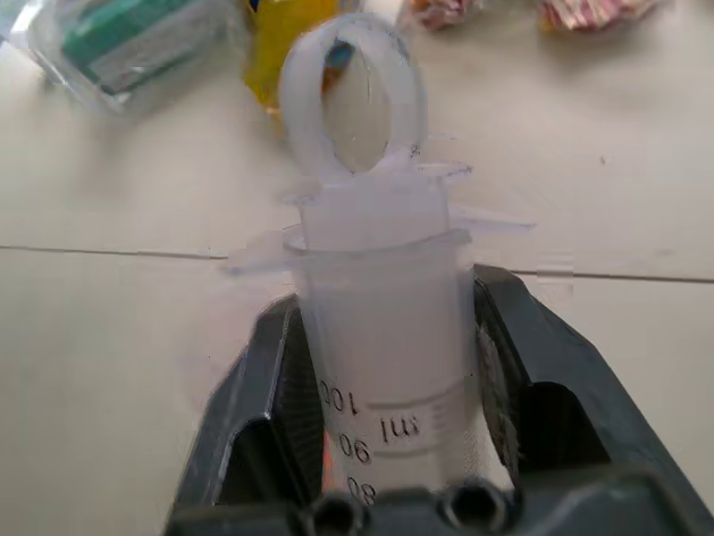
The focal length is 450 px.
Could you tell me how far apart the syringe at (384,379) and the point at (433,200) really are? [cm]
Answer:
3.1 centimetres
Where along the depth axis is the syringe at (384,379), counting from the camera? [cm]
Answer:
7.8 centimetres
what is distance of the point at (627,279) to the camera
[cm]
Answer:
25.2 centimetres
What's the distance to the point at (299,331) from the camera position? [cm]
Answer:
8.2 centimetres
